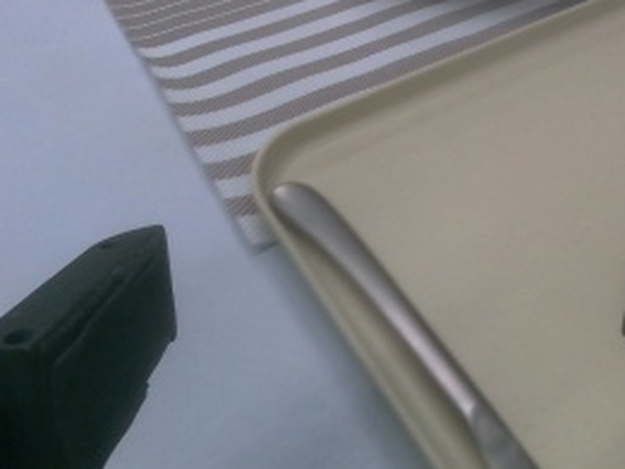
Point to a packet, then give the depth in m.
I can't tell, because I don't see any packet.
